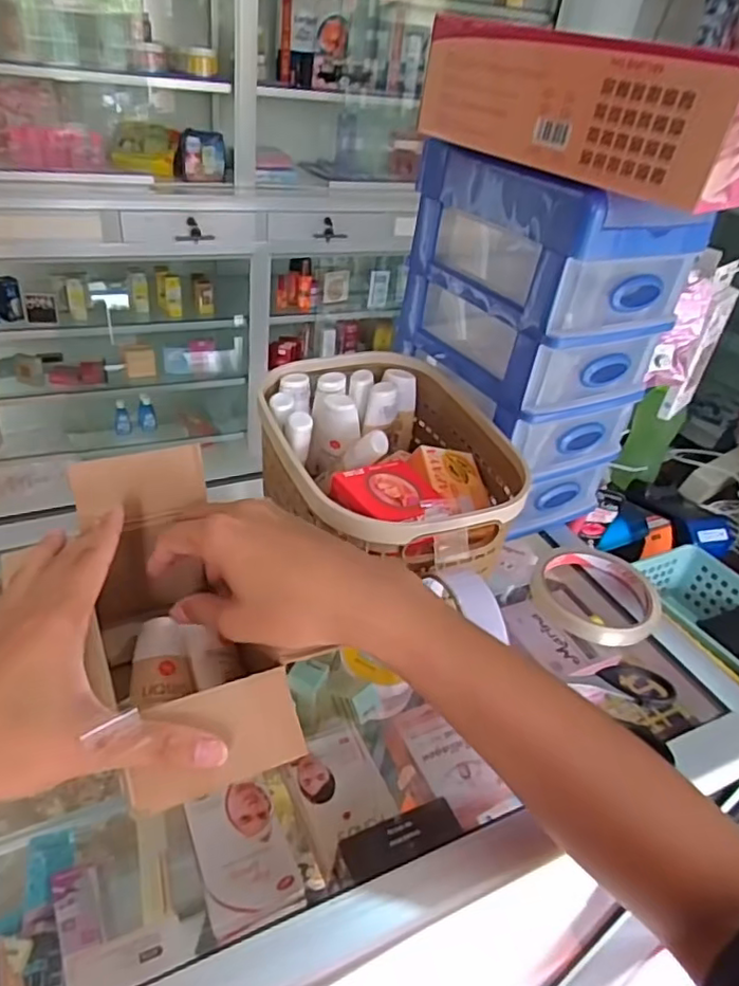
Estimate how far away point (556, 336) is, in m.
0.453
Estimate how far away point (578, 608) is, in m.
0.484
